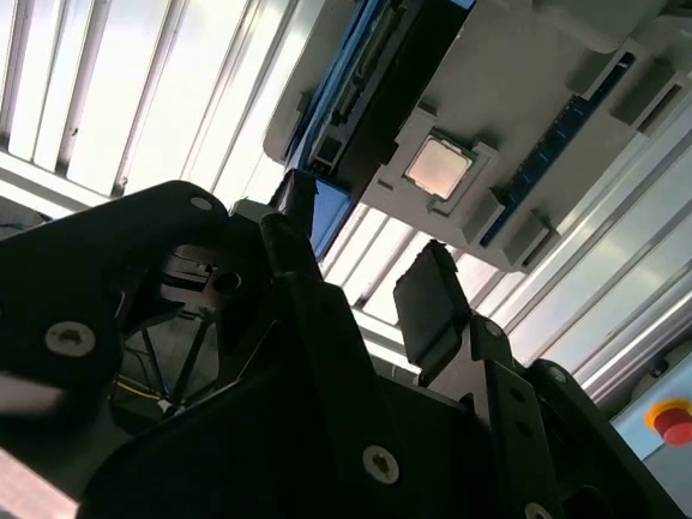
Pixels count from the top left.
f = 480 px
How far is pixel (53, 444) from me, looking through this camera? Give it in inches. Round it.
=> Approx. 2 inches
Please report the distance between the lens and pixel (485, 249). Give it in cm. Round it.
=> Approx. 35 centimeters
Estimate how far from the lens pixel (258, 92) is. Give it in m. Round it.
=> Approx. 0.30 meters
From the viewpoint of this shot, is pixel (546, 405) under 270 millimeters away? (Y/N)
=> Y
